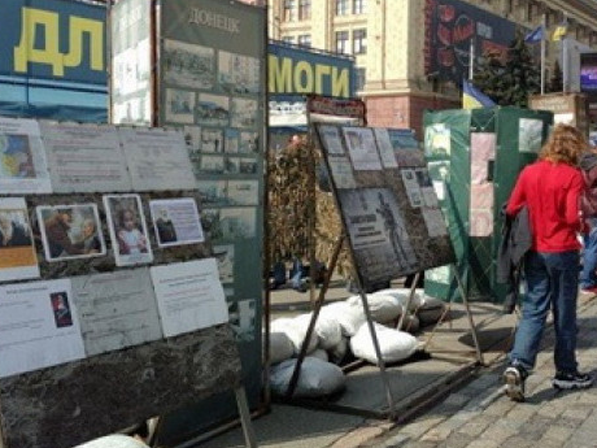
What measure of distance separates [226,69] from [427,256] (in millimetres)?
2376

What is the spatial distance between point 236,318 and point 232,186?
0.85 meters

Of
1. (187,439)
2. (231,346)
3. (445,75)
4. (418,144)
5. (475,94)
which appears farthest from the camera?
(445,75)

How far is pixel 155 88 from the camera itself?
473 cm

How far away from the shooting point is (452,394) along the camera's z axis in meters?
6.12

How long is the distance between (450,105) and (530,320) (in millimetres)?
61144

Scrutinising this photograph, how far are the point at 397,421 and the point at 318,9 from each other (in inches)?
2428

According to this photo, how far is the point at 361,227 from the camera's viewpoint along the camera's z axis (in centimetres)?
581

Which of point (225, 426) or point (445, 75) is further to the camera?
point (445, 75)

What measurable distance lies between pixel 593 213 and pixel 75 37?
6813 millimetres

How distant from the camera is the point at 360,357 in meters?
7.02

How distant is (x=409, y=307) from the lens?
8.07m

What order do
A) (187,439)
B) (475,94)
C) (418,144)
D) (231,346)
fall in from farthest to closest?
(475,94)
(418,144)
(187,439)
(231,346)

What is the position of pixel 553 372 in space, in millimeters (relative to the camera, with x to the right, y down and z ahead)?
(2065, 1197, 6774)

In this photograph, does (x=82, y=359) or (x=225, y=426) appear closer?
(x=82, y=359)

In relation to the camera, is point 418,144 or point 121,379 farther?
point 418,144

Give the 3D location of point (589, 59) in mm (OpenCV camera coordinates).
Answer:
(16353, -9253, 46332)

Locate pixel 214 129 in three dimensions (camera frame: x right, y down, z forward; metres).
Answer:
(-0.53, -0.59, 5.17)

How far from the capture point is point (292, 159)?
940 cm

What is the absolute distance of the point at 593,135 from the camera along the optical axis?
1247 inches

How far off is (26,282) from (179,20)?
84.4 inches

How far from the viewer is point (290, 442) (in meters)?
5.14

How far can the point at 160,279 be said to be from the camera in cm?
393
